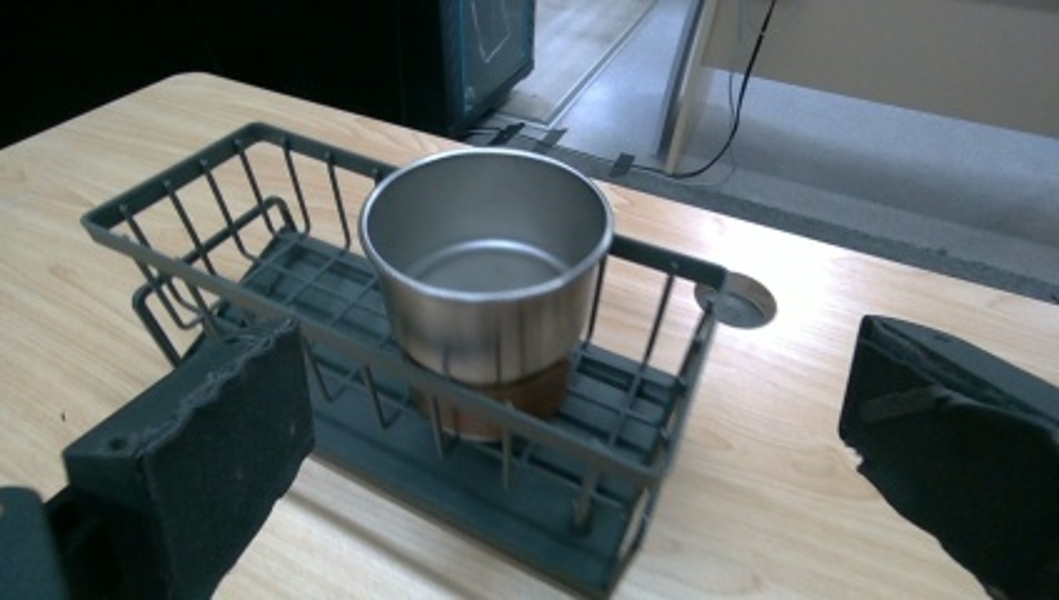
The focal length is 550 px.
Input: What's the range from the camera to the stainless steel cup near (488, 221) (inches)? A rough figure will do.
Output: about 8 in
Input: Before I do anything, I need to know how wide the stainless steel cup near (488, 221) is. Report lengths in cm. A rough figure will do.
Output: about 6 cm
